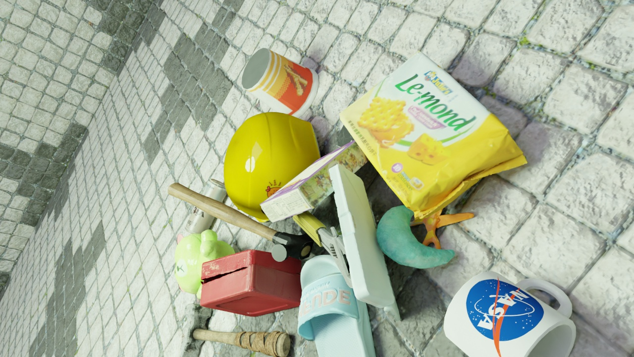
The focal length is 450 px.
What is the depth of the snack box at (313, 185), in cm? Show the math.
Edge pixels: (269, 220), (360, 149)
True span ≈ 18.8 cm
Span in the image = √((360 - 269)² + (220 - 149)²) = 115 px
Depth = focal length × true span / span in the image = 450 × 18.8 / 115 = 73.6 cm
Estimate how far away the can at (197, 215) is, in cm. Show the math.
Edge pixels: (220, 181), (194, 233)
True span ≈ 13.9 cm
Span in the image = √((220 - 194)² + (233 - 181)²) = 58 px
Depth = focal length × true span / span in the image = 450 × 13.9 / 58 = 107.8 cm
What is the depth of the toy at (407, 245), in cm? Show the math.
Edge pixels: (387, 210), (445, 264)
True span ≈ 10.4 cm
Span in the image = √((445 - 387)² + (264 - 210)²) = 79 px
Depth = focal length × true span / span in the image = 450 × 10.4 / 79 = 59.2 cm
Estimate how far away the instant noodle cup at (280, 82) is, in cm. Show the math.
Edge pixels: (244, 67), (313, 100)
True span ≈ 16.2 cm
Span in the image = √((313 - 244)² + (100 - 67)²) = 76 px
Depth = focal length × true span / span in the image = 450 × 16.2 / 76 = 95.9 cm
